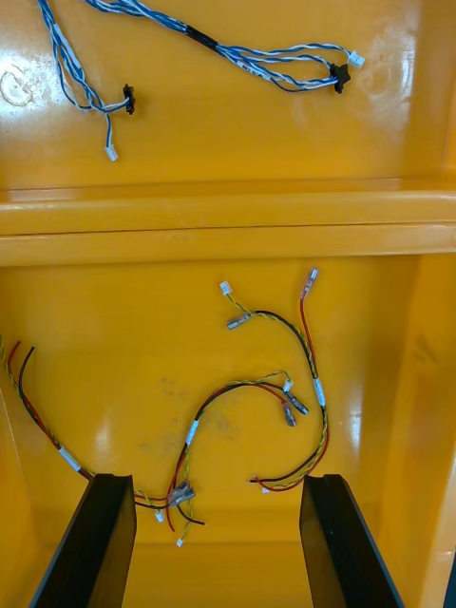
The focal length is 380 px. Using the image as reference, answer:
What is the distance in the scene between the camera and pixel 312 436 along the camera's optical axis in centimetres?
29.6

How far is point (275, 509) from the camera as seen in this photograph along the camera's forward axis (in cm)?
32.1

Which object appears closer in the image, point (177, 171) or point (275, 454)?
point (177, 171)

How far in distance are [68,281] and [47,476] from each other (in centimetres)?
17.5

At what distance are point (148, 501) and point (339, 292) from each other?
23.1 cm

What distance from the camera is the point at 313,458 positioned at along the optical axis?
30.3cm

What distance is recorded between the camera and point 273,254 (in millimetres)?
183

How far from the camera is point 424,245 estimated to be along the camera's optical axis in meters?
0.181

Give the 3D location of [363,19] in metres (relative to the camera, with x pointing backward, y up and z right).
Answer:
(-0.203, 0.156, 0.079)

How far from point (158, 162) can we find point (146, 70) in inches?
1.96

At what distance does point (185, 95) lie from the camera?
215 millimetres

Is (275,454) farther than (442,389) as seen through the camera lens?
Yes

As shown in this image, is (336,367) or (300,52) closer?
(300,52)

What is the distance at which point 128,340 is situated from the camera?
0.881 feet

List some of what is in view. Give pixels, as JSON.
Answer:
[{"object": "blue-and-white cables", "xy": [257, 57]}, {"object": "cable bin", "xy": [286, 143]}, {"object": "wire bin", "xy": [95, 313]}]

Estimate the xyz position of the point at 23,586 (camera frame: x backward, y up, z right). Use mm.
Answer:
(-304, -232, -161)

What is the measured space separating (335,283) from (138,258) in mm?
139

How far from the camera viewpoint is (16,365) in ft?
0.905
